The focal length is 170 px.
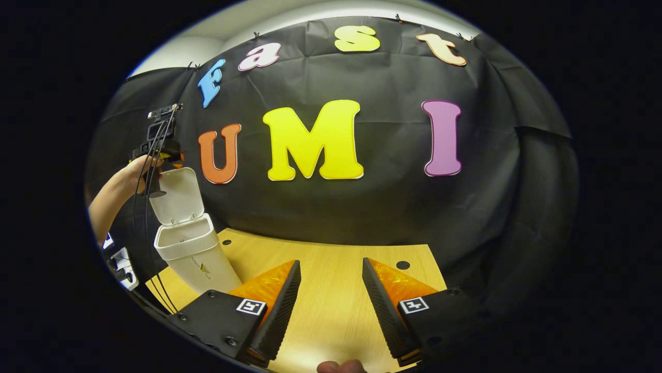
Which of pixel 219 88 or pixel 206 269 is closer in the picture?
pixel 206 269

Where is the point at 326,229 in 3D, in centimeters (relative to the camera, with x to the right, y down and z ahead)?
(-2.5, 17.5, 66.0)

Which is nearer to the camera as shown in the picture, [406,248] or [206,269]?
[206,269]

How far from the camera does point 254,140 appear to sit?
0.570 m

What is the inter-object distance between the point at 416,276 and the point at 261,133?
828 mm

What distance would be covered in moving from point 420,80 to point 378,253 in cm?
79.3

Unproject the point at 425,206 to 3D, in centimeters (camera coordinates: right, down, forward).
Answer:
(34.3, 6.2, 53.7)

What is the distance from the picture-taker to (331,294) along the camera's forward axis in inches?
16.66

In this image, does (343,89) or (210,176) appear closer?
(343,89)

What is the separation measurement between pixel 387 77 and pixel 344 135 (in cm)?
30.8

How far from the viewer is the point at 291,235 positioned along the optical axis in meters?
0.713

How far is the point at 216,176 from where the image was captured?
0.642 m

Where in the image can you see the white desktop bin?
(191, 253)

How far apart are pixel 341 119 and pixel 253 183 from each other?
0.439 meters

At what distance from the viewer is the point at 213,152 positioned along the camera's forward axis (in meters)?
0.610

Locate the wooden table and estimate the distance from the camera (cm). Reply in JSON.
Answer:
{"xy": [331, 311], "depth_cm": 35.7}

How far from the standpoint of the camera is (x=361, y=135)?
0.495 meters

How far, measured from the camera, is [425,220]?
0.564 m

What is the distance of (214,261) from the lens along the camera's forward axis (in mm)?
310
